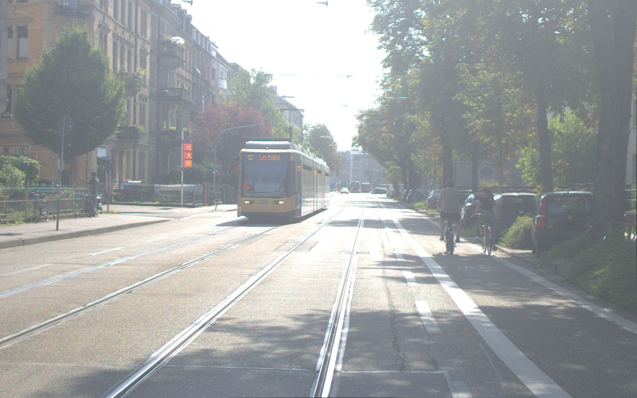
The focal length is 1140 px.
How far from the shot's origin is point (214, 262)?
2255cm

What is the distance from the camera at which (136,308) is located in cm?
1395

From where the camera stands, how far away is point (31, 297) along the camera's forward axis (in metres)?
15.3

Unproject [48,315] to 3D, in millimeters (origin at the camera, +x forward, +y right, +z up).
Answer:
(13136, -3094, -1381)

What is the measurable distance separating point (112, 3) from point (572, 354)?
66025 millimetres

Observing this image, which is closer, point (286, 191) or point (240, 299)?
point (240, 299)

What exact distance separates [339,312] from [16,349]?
4664 mm

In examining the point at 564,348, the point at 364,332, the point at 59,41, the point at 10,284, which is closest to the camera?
the point at 564,348

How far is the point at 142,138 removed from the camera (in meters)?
78.7

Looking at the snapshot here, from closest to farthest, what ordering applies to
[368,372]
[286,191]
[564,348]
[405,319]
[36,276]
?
[368,372], [564,348], [405,319], [36,276], [286,191]

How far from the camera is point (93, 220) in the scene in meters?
42.6

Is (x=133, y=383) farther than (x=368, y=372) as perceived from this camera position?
No

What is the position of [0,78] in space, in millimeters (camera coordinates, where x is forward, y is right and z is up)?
(51478, -14303, 5230)

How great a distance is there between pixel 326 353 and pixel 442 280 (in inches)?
348

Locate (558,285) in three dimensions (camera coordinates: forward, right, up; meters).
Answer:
(19.13, 4.07, -1.51)

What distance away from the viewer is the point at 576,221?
2591 cm

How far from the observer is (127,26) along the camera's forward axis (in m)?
78.1

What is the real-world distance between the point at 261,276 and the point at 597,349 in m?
8.87

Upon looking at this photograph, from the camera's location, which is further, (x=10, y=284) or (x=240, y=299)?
(x=10, y=284)

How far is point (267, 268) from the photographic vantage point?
2100cm

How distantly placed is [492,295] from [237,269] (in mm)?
5488

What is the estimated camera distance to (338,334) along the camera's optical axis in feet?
39.3

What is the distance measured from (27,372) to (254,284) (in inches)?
343
